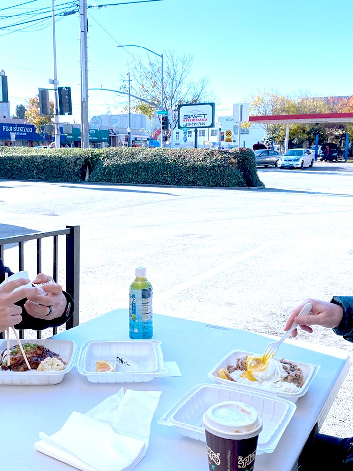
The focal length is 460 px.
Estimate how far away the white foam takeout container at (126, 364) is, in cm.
186.2
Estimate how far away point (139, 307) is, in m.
2.080
